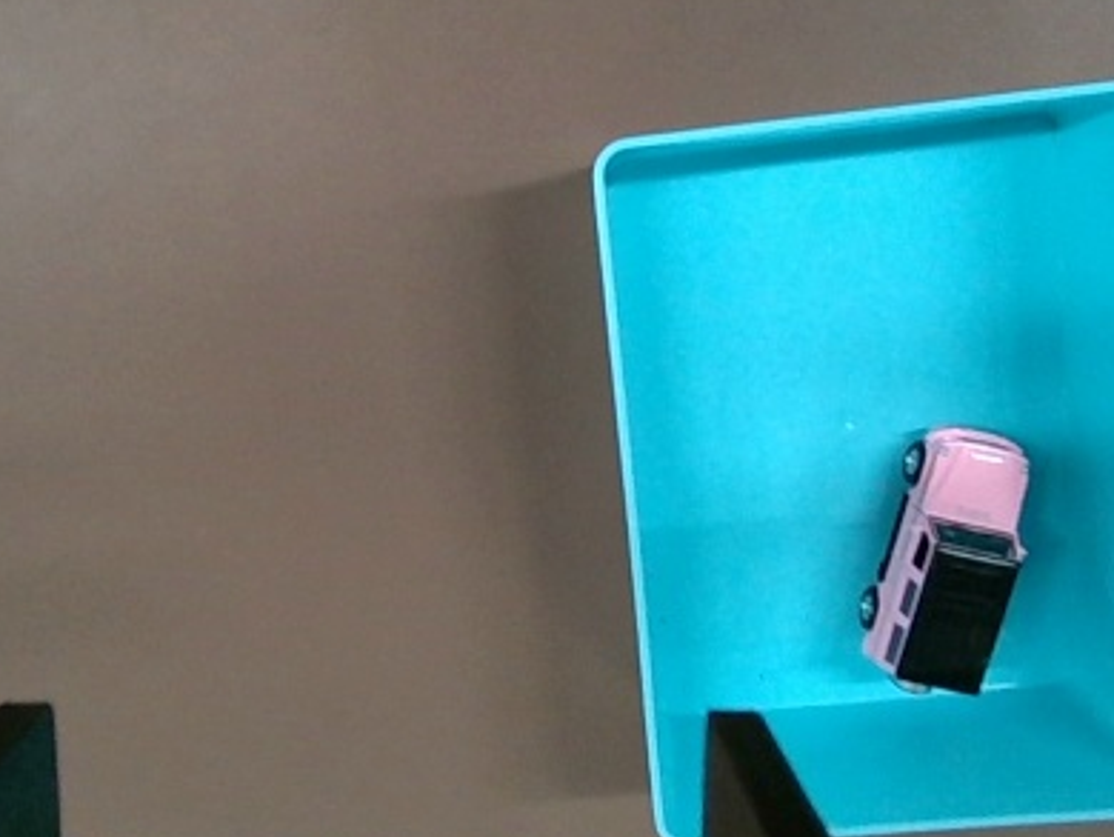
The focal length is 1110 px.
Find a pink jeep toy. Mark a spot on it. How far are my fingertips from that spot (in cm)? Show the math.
Where the fingertips would meet: at (391, 735), depth ~ 16.4 cm
Pink jeep toy: at (929, 615), depth ~ 53.1 cm
Ahead = object depth - fingertip depth = 53.1 - 16.4 = 36.7 cm
Right of the fingertips ~ 23.5 cm
Down from the fingertips ~ 7.7 cm
Straight-line distance = sqrt(ahead**2 + right**2 + down**2) = sqrt(36.7**2 + 23.5**2 + 7.7**2) = 44.3 cm
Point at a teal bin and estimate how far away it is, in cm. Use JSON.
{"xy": [835, 284], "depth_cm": 55.5}
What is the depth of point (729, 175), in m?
0.549
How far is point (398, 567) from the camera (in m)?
0.593
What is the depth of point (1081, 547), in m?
0.556
